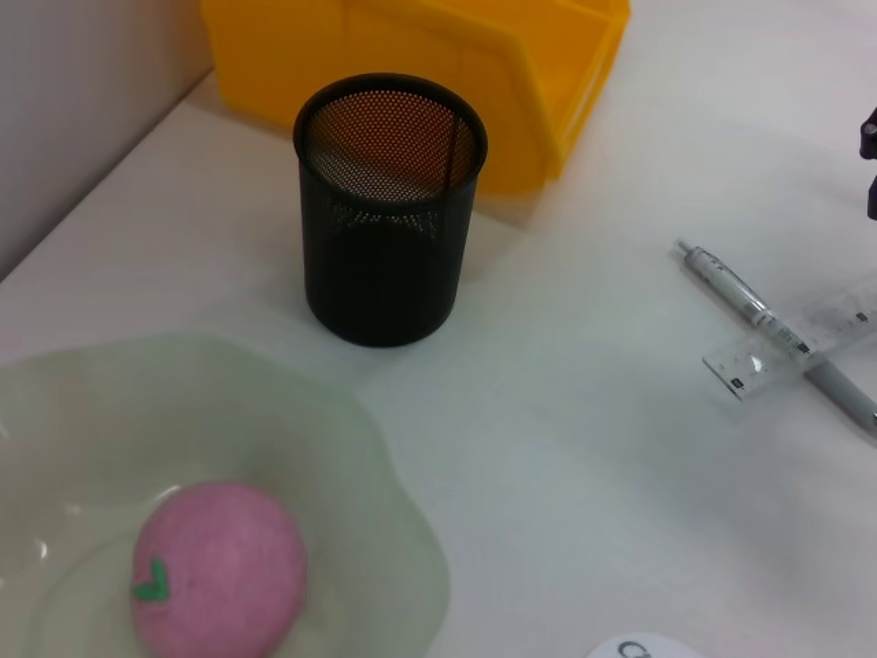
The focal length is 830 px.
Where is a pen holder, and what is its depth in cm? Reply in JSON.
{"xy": [391, 207], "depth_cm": 33.4}
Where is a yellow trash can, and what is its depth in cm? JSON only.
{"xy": [411, 54], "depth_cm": 41.3}
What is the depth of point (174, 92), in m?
0.503
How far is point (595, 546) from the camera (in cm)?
36.7
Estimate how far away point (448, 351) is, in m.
0.419
